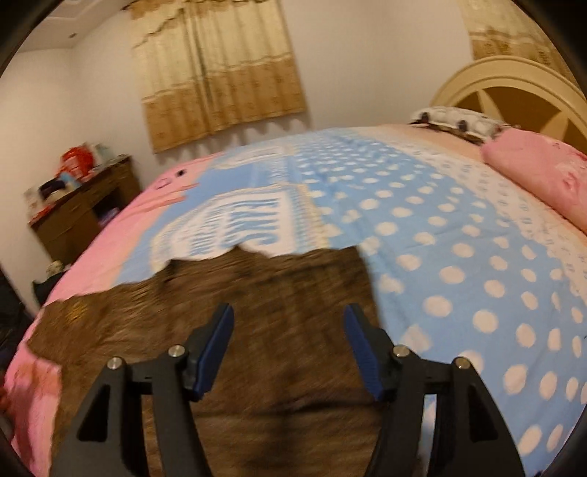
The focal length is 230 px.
dist the surface at (288,406) to the surface at (381,122)?

232.0 cm.

What is the range offset of the surface at (101,225) behind the surface at (342,331)?

116.6 cm.

Do you think the surface at (350,165) or the surface at (224,70) is closer to the camera?

The surface at (350,165).

Straight-line distance, the surface at (342,331) to the surface at (101,225)?

195.7 cm.

Is it the surface at (288,406) or the surface at (381,122) that's closer to the camera?

The surface at (288,406).

More than 13 cm between the camera and the surface at (404,235)? (Y/N)

Y.

